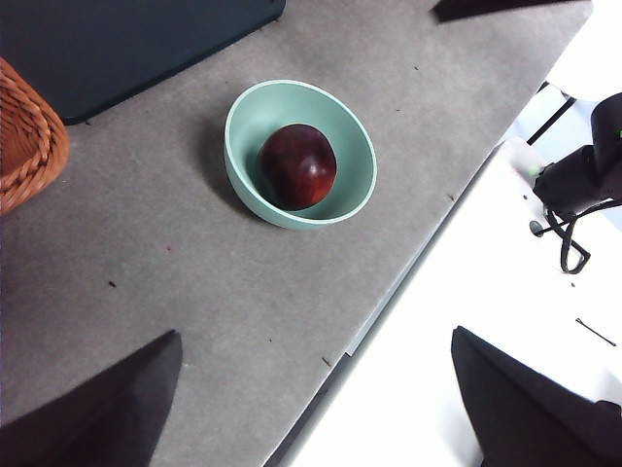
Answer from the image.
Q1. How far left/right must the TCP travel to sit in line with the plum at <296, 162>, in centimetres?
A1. Looks like 1.7 cm left.

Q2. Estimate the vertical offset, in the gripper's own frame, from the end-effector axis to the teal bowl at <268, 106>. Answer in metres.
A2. It's 0.043 m up in the gripper's frame.

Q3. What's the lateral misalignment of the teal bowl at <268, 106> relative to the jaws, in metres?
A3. Probably 0.041 m left.

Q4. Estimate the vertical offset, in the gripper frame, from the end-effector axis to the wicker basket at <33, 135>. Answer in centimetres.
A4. You'd move 3.6 cm up.

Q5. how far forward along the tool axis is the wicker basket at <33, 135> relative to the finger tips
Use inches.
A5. I'd say 5.8 in.

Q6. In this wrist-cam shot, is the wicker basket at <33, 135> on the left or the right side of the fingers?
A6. Looks like left.

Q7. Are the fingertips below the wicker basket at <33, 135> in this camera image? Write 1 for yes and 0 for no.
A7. 1.

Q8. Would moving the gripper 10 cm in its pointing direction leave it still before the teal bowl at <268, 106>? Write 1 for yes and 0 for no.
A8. 1

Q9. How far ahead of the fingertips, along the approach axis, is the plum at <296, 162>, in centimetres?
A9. 21.1 cm in the pointing direction.

